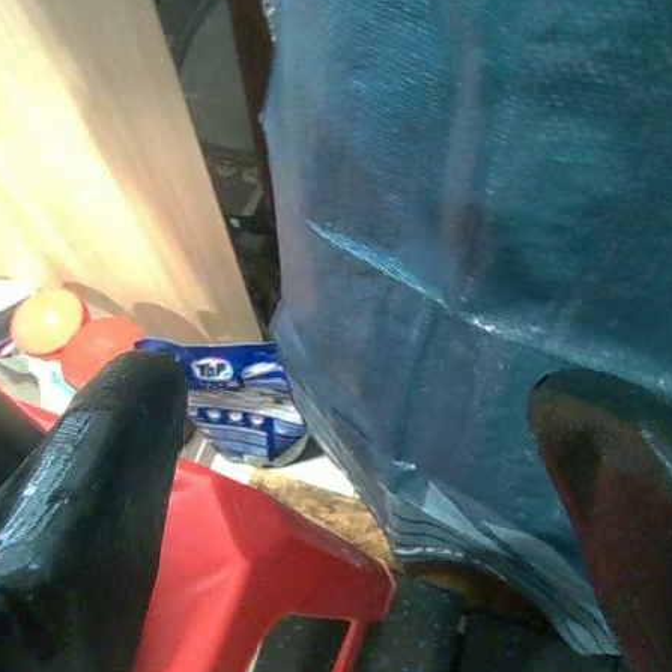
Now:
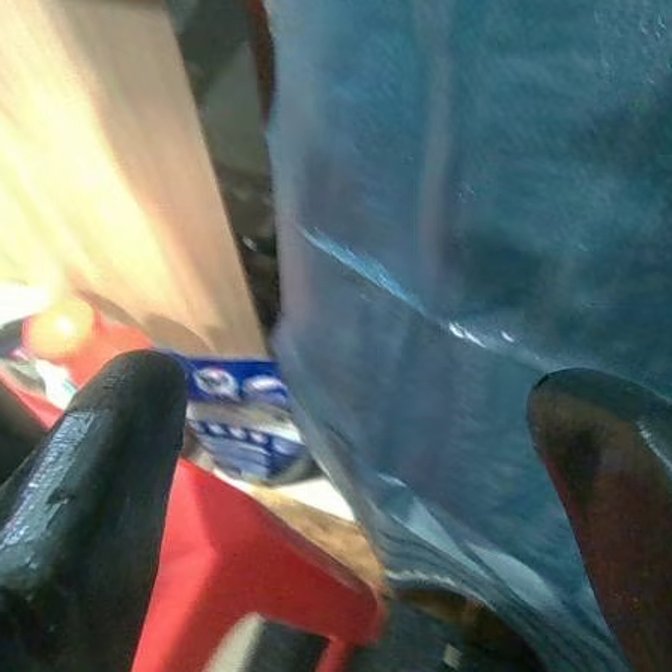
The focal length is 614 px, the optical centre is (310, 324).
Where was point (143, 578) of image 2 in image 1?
on the gripper
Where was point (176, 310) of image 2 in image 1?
[166, 297]
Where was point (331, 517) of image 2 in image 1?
[334, 496]
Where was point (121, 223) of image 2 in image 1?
[104, 212]
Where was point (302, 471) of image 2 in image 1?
[303, 450]
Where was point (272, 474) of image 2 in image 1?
[274, 456]
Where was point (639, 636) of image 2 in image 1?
on the gripper
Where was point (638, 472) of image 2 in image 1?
on the gripper
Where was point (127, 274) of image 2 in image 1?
[113, 263]
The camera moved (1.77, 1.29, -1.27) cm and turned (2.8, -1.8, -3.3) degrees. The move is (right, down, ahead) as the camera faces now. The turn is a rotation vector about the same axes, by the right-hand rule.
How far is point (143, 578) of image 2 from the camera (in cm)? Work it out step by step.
Match in image 1: it moves with the camera, so can't triangulate
Depth by eye ≈ 7.9 cm
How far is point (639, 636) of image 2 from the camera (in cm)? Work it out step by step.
Match in image 1: it moves with the camera, so can't triangulate
Depth by eye ≈ 7.4 cm
